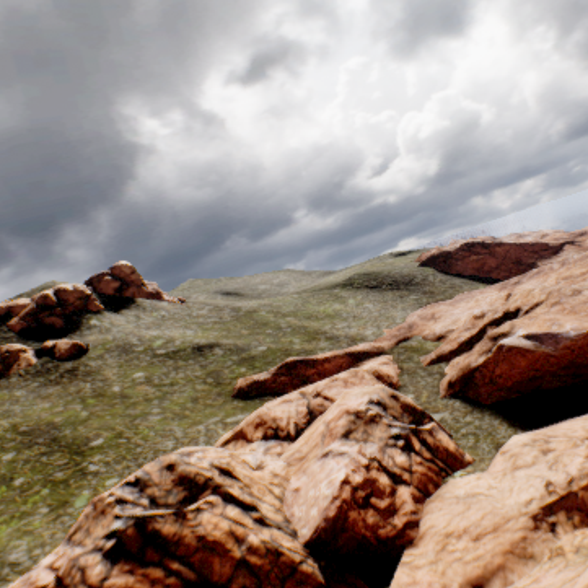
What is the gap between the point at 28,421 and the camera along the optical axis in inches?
2216

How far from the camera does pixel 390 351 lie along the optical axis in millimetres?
62198

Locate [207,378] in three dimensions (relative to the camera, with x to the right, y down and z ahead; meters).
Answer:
(-9.28, 9.31, 62.41)

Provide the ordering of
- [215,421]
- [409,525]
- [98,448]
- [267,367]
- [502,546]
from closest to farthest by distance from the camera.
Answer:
[502,546]
[409,525]
[98,448]
[215,421]
[267,367]

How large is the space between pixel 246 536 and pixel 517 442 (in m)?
19.5

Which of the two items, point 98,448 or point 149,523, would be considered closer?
point 149,523

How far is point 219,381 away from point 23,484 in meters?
20.8

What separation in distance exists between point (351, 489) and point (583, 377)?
2779cm

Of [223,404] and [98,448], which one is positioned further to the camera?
[223,404]

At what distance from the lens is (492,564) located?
28.0 metres

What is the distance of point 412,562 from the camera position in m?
29.7

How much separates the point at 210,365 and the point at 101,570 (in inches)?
1466

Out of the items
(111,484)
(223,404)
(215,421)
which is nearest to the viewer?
(111,484)

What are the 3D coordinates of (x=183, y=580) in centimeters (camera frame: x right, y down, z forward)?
(-518, 1400, 2872)

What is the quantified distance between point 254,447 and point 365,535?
14.6 m

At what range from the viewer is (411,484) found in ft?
112

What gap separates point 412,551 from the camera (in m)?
30.8

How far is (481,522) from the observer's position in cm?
3043

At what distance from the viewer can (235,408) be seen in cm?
5555

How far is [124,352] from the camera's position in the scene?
231 ft

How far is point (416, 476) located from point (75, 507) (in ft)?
81.1

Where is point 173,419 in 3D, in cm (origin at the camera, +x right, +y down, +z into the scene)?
(-1104, 1169, 5350)

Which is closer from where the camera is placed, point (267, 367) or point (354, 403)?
point (354, 403)
